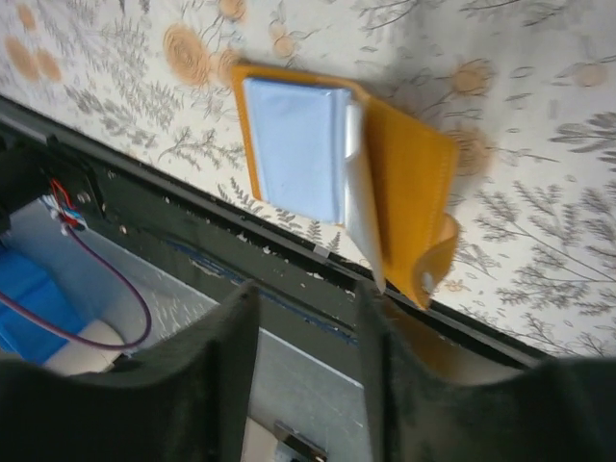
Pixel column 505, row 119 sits 0.198 m from the camera.
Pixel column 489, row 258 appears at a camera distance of 0.248 m.
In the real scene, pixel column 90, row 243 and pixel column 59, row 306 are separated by 0.284 m, point to point.
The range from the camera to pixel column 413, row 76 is 0.208 m.
